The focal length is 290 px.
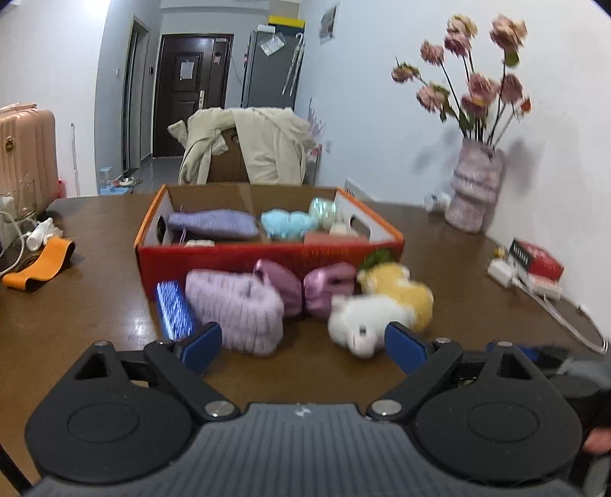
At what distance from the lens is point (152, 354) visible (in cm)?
8.1

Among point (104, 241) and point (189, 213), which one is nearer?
point (104, 241)

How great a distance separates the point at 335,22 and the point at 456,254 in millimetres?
2028

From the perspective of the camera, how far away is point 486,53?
0.55 meters

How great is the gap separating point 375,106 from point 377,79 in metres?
0.15

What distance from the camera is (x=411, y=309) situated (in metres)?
0.26

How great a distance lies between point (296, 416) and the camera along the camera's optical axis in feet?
0.19

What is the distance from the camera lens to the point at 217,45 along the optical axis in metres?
3.39

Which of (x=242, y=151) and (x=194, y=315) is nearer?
(x=194, y=315)

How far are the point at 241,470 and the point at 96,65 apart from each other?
291.8 cm

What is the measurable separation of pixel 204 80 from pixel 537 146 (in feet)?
14.90

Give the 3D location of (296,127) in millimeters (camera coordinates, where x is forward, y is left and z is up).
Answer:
(1059, 30, 510)

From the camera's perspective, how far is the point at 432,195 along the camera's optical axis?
74.6 cm

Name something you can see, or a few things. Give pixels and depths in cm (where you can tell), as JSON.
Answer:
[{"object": "orange strap", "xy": [40, 264]}, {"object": "pink satin bow", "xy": [306, 287], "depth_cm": 29.2}, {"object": "red cardboard box", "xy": [237, 257], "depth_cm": 28.4}, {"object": "blue packet", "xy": [174, 310], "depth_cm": 21.2}, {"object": "pale green ball", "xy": [323, 208], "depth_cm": 47.8}]

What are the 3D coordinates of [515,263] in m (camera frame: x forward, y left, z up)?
(0.493, -0.455, -0.019)

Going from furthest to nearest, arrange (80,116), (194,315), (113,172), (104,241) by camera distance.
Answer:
1. (113,172)
2. (80,116)
3. (104,241)
4. (194,315)

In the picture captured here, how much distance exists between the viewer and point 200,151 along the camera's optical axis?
0.99 m

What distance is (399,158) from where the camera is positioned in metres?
1.10
